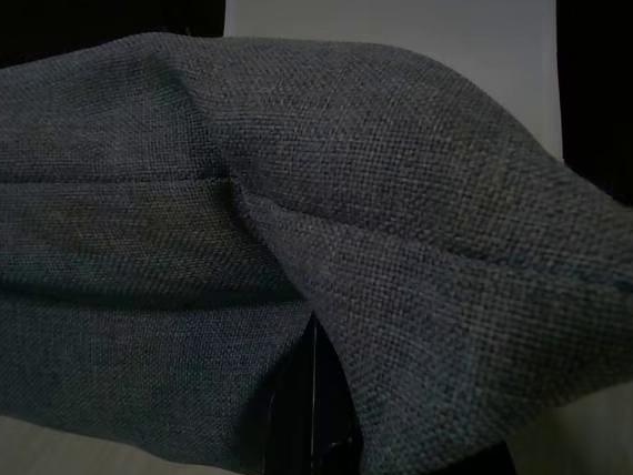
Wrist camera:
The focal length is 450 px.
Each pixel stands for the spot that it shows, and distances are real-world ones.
Between the spot at pixel (x=493, y=182) and the spot at pixel (x=389, y=470), the distance is 1.7 in.
Between the spot at pixel (x=137, y=48) and the spot at pixel (x=403, y=87), the greater distance from the camera belongs to the spot at pixel (x=137, y=48).
The image puts the spot at pixel (x=389, y=470) at a depth of 2.4 in.
